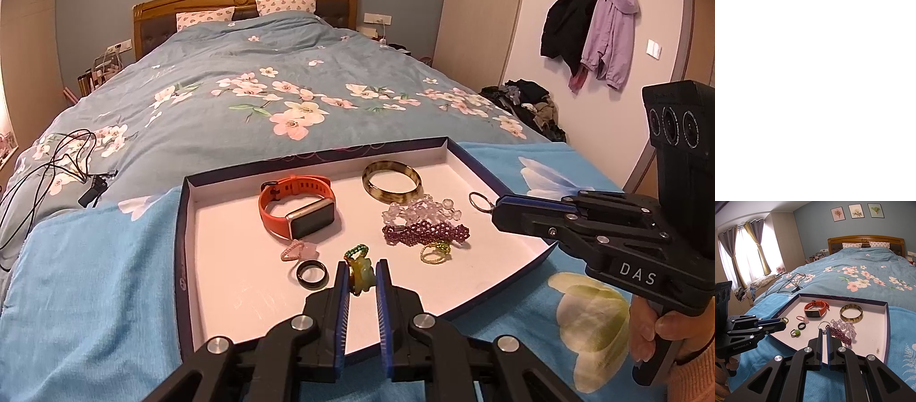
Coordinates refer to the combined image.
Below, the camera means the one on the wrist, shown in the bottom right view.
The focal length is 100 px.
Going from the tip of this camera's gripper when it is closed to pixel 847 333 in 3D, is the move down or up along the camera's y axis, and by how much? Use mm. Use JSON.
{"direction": "down", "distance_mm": 25}

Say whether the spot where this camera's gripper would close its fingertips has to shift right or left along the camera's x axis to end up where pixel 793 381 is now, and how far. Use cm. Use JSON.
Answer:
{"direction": "left", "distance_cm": 2.8}

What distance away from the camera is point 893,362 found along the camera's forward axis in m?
0.10

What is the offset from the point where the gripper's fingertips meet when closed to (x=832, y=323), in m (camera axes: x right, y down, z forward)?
(0.030, 0.009, 0.097)

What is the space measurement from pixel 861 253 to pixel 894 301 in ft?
4.57

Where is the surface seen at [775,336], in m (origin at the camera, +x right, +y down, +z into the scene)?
(-0.115, 0.097, 0.239)

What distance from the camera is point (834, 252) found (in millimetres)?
2093

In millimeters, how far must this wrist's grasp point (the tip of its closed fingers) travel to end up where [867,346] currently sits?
103

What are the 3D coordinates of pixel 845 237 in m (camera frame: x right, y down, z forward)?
(0.640, -1.479, 1.754)

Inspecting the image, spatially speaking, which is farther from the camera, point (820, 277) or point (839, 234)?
point (839, 234)

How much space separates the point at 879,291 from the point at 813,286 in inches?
14.85

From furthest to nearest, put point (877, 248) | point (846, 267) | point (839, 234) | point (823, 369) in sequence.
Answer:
1. point (839, 234)
2. point (877, 248)
3. point (846, 267)
4. point (823, 369)

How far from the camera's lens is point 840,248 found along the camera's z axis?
192.3 centimetres

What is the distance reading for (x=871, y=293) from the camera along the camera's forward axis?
1.322ft

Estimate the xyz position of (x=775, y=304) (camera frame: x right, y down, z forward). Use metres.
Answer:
(-0.176, 0.013, 0.395)

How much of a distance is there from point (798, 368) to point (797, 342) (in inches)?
6.35

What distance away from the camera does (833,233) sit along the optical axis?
188.9cm

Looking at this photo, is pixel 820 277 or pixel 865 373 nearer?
pixel 865 373

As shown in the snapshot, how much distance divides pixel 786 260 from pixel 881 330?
265.1 centimetres

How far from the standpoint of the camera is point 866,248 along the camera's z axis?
4.695 feet

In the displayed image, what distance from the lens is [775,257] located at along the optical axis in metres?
2.32

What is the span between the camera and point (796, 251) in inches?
99.48

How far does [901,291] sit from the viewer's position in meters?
0.37

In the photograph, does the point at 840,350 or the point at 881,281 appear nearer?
the point at 840,350

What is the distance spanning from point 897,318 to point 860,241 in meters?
2.09

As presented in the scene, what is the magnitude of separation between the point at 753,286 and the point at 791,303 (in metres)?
2.10

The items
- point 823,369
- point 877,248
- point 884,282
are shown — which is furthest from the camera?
point 877,248
